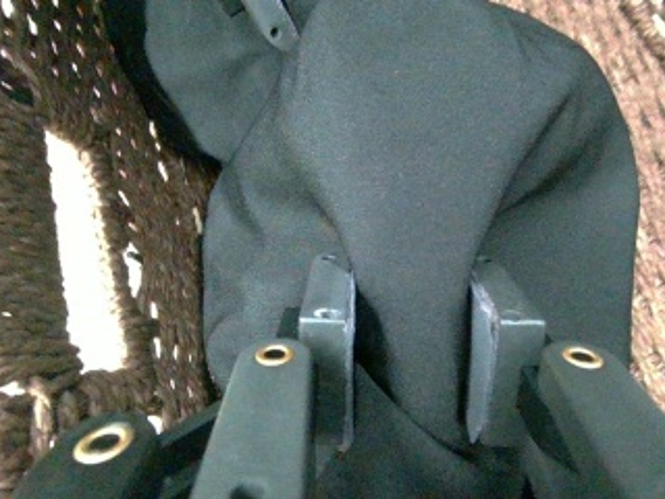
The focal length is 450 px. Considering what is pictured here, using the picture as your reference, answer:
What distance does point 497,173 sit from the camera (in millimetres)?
80

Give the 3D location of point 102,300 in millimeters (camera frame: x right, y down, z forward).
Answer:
(-70, 16, 143)

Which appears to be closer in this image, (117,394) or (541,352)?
(541,352)

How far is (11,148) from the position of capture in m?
0.119

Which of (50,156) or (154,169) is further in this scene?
(154,169)

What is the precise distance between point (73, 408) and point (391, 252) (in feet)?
0.269

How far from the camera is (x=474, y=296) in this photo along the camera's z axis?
0.264 feet

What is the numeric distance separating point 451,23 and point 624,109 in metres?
0.181

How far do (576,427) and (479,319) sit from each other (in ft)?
0.085

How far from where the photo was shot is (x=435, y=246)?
0.081m

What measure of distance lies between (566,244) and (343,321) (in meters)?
0.072

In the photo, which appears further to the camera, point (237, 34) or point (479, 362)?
point (237, 34)

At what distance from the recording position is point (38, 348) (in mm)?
104

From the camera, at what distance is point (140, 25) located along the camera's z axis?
189mm

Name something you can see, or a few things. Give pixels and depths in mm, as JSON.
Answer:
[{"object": "cloth", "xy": [437, 156], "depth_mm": 81}, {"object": "basket", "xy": [84, 273], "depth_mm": 139}]

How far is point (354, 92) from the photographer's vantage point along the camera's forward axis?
0.082m

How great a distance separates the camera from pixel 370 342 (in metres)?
0.085

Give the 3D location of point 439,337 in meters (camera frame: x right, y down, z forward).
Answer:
(0.020, 0.016, 0.081)
